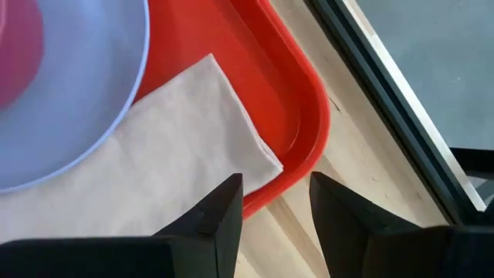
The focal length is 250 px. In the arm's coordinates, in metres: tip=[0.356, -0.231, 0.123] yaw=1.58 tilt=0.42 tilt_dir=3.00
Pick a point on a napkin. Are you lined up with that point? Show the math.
Napkin: pixel (184, 141)
Where the gripper would land: (256, 167)
Error right in the picture ≈ -0.063 m
Error up in the picture ≈ 0.023 m
Picture right, in the arm's axes = (cos(yaw), sin(yaw)) = (cos(1.58), sin(1.58)) = (-0.009, 1.000)
Picture up, in the arm's axes = (-sin(yaw), cos(yaw)) = (-1.000, -0.009)
Move = error right × picture right + error up × picture up = -0.063 × (-0.009, 1.000) + 0.023 × (-1.000, -0.009) = (-0.022, -0.063) m
New position = tip + move = (0.356, -0.231) + (-0.022, -0.063) = (0.334, -0.294) m
Length of the move = √((-0.022)² + (-0.063)²) = 0.067 m
Lined up (within 0.02 m)? 0.067 ≥ 0.02, so no
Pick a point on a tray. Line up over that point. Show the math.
Tray: pixel (234, 29)
Where the gripper would land: (256, 167)
Error right in the picture ≈ -0.020 m
Error up in the picture ≈ 0.128 m
Picture right, in the arm's axes = (cos(yaw), sin(yaw)) = (cos(1.58), sin(1.58)) = (-0.009, 1.000)
Picture up, in the arm's axes = (-sin(yaw), cos(yaw)) = (-1.000, -0.009)
Move = error right × picture right + error up × picture up = -0.020 × (-0.009, 1.000) + 0.128 × (-1.000, -0.009) = (-0.128, -0.021) m
New position = tip + move = (0.356, -0.231) + (-0.128, -0.021) = (0.228, -0.252) m
Length of the move = √((-0.128)² + (-0.021)²) = 0.130 m
Lined up already (within 0.02 m)? 0.130 ≥ 0.02, so no
